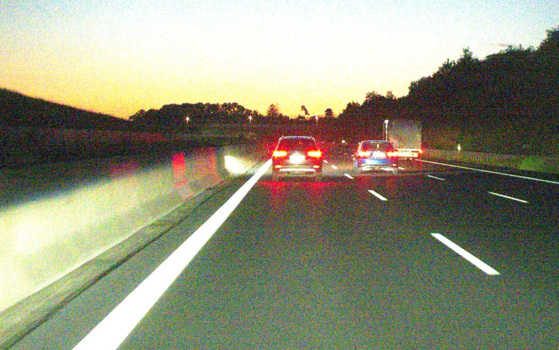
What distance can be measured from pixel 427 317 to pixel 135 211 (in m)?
10.1

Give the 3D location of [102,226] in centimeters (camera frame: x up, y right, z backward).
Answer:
(-67, -233, -1764)

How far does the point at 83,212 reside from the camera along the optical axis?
53.8 feet

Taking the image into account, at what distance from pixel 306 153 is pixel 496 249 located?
25.7 m

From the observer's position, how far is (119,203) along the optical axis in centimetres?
1951

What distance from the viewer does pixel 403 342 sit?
33.2ft

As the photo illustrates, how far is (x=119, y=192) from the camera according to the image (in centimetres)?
1952

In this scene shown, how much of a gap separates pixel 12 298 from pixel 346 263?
18.0ft

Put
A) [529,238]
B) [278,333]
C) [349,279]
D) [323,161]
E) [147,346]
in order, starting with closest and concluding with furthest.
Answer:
[147,346], [278,333], [349,279], [529,238], [323,161]

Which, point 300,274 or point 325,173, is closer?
point 300,274

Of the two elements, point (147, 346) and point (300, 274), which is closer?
point (147, 346)

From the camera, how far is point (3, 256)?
12.0 metres

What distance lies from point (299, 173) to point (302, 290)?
3130cm

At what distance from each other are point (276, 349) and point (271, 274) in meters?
5.23

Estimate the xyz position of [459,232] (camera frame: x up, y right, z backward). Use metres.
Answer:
(-0.93, 2.92, -21.56)

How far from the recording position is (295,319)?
37.3ft

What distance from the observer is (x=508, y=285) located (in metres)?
14.0

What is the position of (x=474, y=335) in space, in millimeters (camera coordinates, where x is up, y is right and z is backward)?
(-1258, 1537, -10528)

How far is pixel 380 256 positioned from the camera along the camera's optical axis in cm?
1736

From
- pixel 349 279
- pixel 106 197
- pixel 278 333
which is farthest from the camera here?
pixel 106 197

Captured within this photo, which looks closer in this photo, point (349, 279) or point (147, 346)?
point (147, 346)

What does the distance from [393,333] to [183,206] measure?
1713 centimetres

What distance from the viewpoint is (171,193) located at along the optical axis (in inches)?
1058
